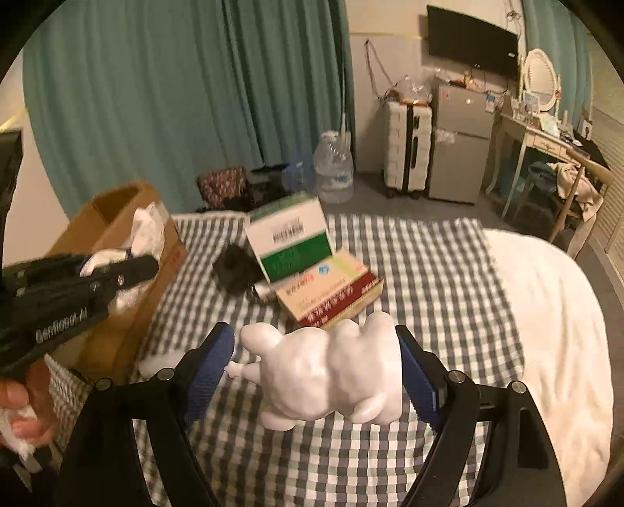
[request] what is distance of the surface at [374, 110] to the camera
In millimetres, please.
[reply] 1464
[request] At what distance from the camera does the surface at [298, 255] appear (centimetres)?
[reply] 27.5
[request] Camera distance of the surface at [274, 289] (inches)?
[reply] 11.2
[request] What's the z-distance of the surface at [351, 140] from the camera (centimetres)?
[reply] 168.2
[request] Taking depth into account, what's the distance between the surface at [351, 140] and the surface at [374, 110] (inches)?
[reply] 12.2
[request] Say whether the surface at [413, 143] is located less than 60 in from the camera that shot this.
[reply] yes
